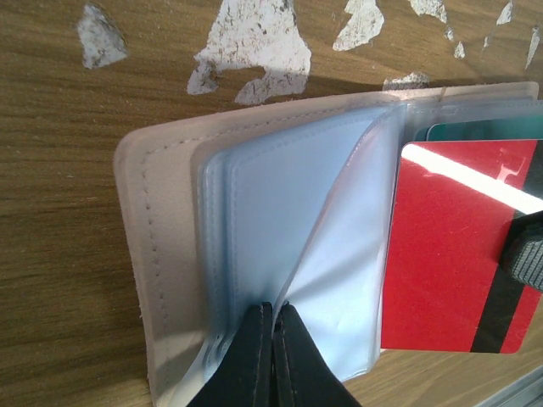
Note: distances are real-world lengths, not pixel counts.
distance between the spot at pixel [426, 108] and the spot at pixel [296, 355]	86 millimeters
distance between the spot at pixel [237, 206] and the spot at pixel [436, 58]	80 millimeters
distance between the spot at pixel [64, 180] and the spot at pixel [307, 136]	55 millimeters
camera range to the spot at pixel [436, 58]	105 millimeters
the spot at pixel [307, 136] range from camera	85 millimeters
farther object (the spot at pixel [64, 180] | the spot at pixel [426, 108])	the spot at pixel [426, 108]
